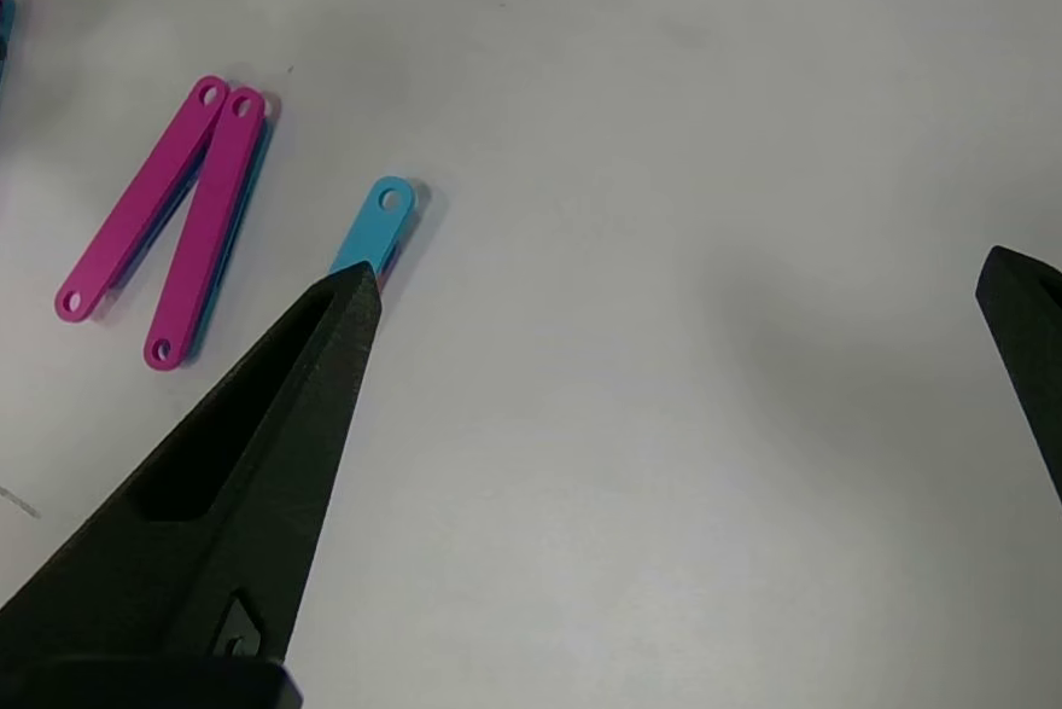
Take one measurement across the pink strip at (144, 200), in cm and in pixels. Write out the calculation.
Physical size ≈ 13.1 cm
Edge pixels: (66, 319), (224, 82)
Size in the image = √((224 - 66)² + (319 - 82)²) = 285 px
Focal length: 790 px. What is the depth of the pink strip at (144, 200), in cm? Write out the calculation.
Distance from the camera = focal length × physical size / size in the image = 790 × 13.1 / 285 = 36.3 cm
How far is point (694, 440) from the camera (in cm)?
28.6
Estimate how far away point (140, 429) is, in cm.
34.4
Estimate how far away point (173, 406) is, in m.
0.343
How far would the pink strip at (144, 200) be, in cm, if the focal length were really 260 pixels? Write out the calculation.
Distance from the camera = focal length × physical size / size in the image = 260 × 13.1 / 285 = 12.0 cm
